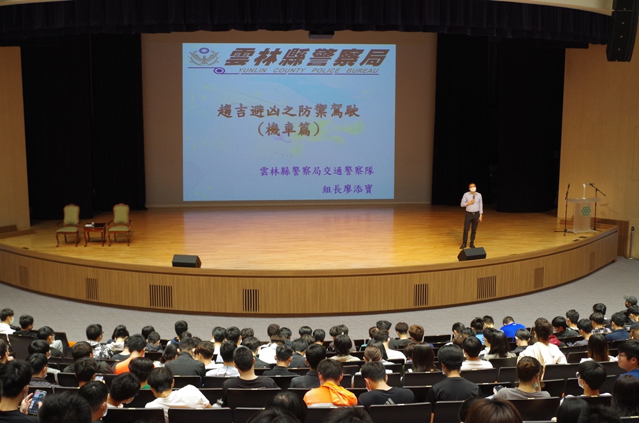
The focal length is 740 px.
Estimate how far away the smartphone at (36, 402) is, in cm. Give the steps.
Edge pixels: (41, 390), (30, 414)
Actual size parallel to the image plane ≈ 18.5 cm
Size in the image = √((41 − 30)² + (414 − 390)²) = 26 px
Distance = focal length × actual size ÷ size in the image = 740 × 18.5 ÷ 26 = 526.5 cm
